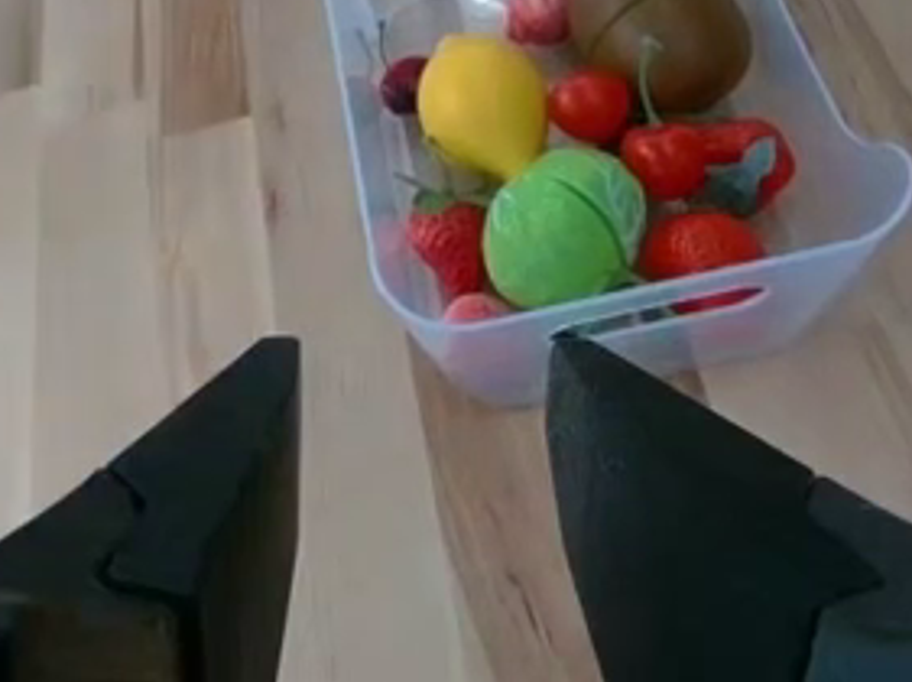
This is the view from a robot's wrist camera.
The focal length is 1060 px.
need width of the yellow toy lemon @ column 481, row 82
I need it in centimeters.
4.3cm

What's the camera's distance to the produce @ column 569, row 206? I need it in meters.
0.303m

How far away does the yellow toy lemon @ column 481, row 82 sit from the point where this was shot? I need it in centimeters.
34.5cm

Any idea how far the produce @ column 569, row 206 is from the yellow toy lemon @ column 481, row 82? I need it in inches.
2.4in

